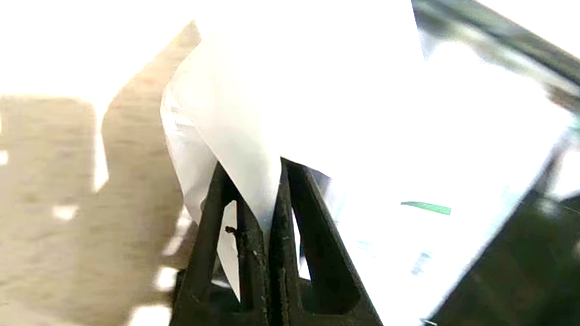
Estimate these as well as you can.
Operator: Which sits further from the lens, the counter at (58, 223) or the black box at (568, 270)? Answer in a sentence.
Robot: Ranking the black box at (568, 270) and the counter at (58, 223) by depth, the farther comes out as the black box.
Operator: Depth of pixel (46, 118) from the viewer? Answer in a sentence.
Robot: The image puts pixel (46, 118) at a depth of 19.4 centimetres.
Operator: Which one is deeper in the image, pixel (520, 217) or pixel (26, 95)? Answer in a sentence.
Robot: Of pixel (26, 95) and pixel (520, 217), the one with the larger depth is pixel (520, 217).
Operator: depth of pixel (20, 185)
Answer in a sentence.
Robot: Along the camera's viewing axis, pixel (20, 185) is 19.7 centimetres out.
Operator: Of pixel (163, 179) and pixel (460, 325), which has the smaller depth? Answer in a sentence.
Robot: In the depth comparison of pixel (163, 179) and pixel (460, 325), the closer one is pixel (163, 179).
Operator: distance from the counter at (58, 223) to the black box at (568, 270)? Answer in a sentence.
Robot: A straight line from the counter at (58, 223) to the black box at (568, 270) would be 23.9 centimetres long.
